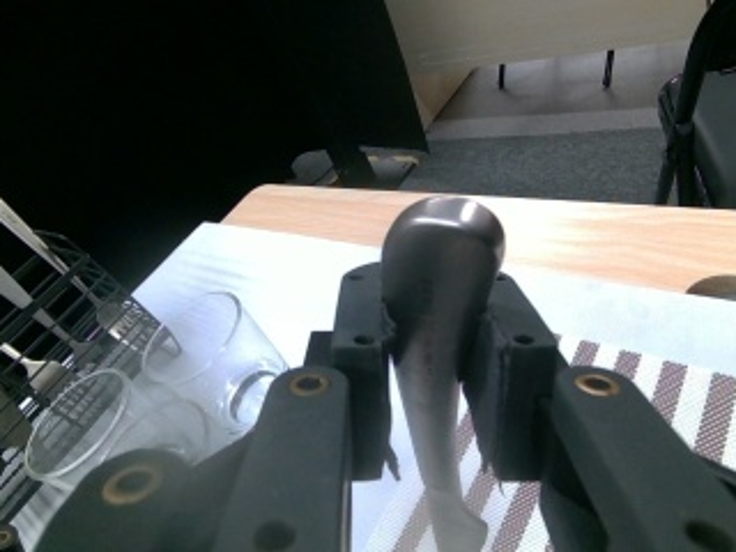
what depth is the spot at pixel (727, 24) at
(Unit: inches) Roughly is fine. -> Somewhere near 18 inches.
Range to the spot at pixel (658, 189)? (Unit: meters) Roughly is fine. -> Around 0.80 meters.
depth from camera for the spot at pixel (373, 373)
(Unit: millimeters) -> Estimated at 77 millimeters.
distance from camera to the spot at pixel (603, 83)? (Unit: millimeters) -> Approximately 1636 millimeters.
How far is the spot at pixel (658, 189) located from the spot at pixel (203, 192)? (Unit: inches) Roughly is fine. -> approx 47 inches
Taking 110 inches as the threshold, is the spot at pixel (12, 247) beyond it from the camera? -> no
